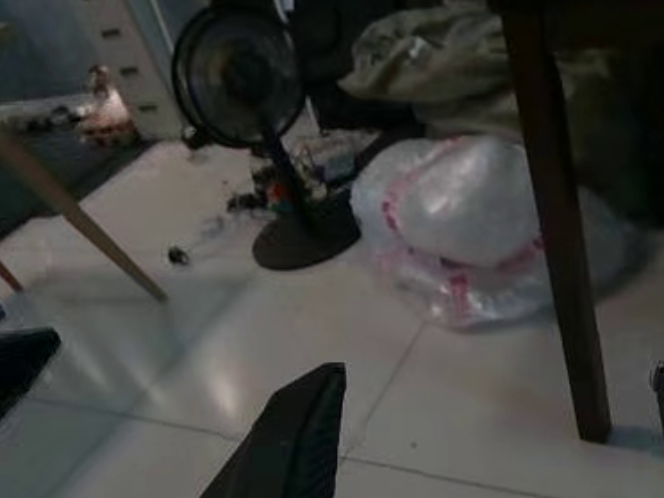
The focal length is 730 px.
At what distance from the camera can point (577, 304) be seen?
0.90m

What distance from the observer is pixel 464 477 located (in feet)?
3.48

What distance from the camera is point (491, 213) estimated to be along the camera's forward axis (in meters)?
1.23

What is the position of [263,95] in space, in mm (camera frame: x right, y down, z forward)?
(-145, -336, 1664)

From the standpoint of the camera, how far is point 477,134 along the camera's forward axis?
1412 mm

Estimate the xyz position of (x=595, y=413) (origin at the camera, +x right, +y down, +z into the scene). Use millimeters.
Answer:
(372, 232, 983)

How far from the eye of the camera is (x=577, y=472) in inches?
39.18

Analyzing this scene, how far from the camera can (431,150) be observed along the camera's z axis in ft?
4.74

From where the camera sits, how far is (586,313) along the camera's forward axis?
91.3 cm

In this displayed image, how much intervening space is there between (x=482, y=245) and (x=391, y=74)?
0.45 m

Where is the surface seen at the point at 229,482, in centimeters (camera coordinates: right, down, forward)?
(-1.2, 2.7, 8.4)

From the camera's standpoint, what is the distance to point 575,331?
0.92 metres

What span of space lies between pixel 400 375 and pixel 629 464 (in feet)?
1.49

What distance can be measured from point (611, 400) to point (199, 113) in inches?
43.05

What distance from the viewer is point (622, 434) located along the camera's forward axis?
3.350ft
